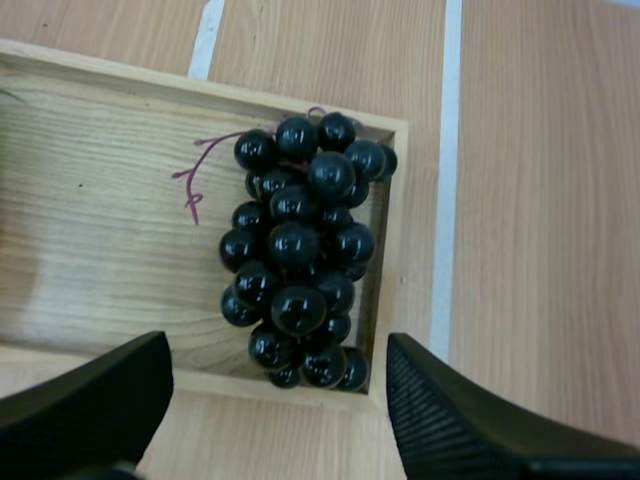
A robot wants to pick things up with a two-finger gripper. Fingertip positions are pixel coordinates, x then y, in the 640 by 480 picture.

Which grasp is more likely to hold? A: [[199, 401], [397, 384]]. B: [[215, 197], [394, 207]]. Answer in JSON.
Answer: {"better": "B", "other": "slips"}

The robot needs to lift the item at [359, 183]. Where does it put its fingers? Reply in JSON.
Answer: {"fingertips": [[208, 218], [387, 249]]}

